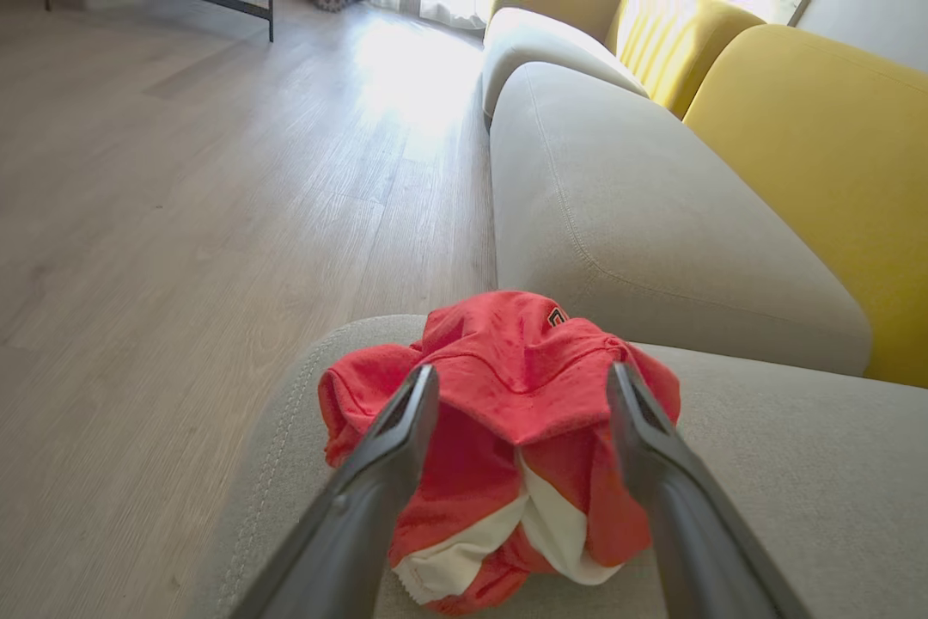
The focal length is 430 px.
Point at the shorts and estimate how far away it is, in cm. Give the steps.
Pixel: (502, 334)
Opposite edges: (474, 297), (536, 572)
Span in the image = √((536 − 474)² + (572 − 297)²) = 282 px
Real span ≈ 14.2 cm
Depth = focal length × real span / span in the image = 430 × 14.2 / 282 = 21.7 cm
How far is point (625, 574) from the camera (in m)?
0.231
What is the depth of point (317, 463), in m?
0.252
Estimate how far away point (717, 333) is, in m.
0.599
